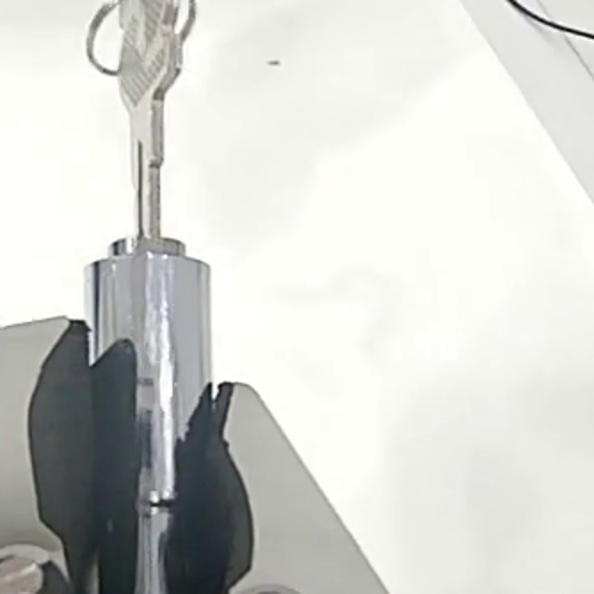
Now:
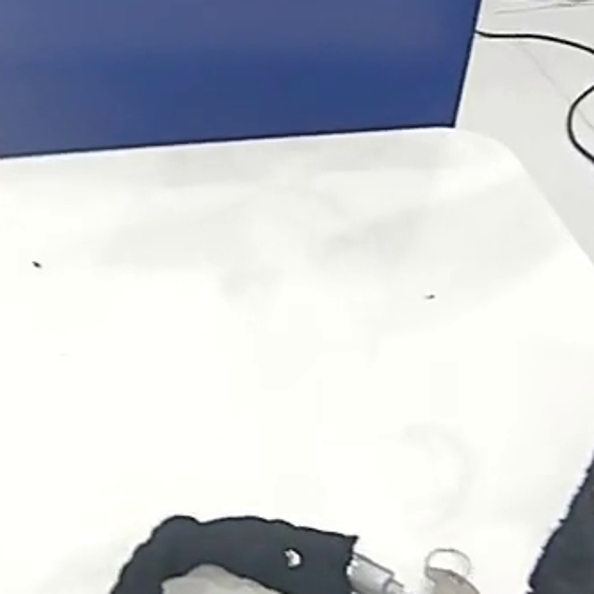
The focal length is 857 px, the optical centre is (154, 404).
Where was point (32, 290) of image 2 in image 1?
out of view
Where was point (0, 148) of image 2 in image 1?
out of view
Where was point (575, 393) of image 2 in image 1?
[441, 178]
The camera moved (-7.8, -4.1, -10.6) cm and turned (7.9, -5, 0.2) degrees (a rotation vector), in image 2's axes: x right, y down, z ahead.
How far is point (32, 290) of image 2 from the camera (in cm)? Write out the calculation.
Same point in image 1: out of view, so can't triangulate
Depth ≈ 55.2 cm
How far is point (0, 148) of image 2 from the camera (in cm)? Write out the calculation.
Same point in image 1: out of view, so can't triangulate
Depth ≈ 74.0 cm
